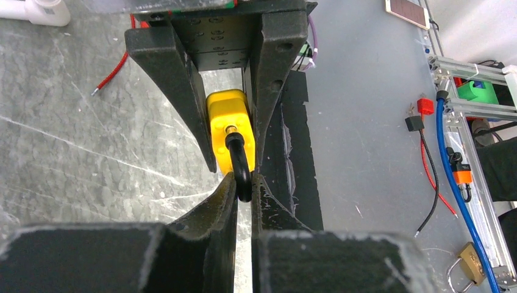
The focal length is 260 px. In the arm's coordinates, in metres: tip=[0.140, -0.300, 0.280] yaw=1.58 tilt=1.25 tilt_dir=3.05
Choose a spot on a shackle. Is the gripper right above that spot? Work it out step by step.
Shackle: at (239, 161)
Going straight down, the gripper lands at: (199, 218)
Offset right in the picture ~ -0.007 m (measured in the arm's xy plane; from this camera angle, the point appears right of the landing spot)
Offset up in the picture ~ 0.007 m
Picture right, in the arm's axes = (cos(yaw), sin(yaw)) = (cos(1.58), sin(1.58)) = (-0.009, 1.000)
Picture up, in the arm's axes = (-sin(yaw), cos(yaw)) = (-1.000, -0.009)
Move = offset right * picture right + offset up * picture up = -0.007 * (-0.009, 1.000) + 0.007 * (-1.000, -0.009) = (-0.007, -0.007) m
Target = tip + move = (0.140, -0.300) + (-0.007, -0.007) = (0.133, -0.307) m
Length of the move = sqrt((-0.007)**2 + (-0.007)**2) = 0.010 m
Lined up (within 0.02 m)? 0.010 < 0.02, so yes
